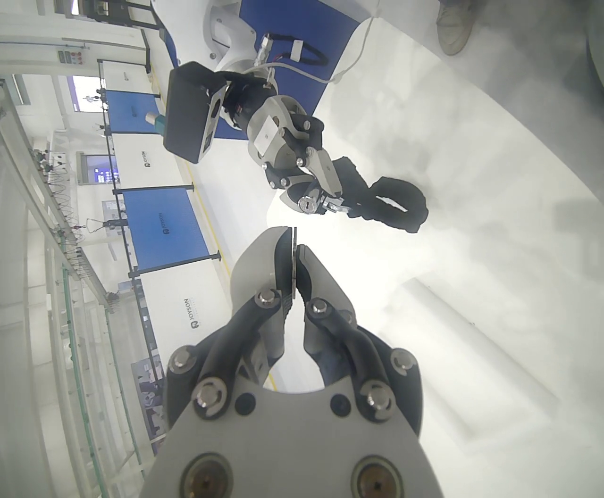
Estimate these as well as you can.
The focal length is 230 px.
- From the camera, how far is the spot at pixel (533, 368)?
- 273 mm
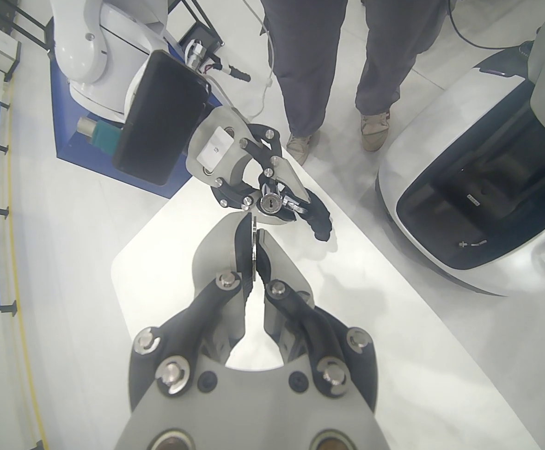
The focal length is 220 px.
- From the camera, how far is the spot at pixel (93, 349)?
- 1493 mm
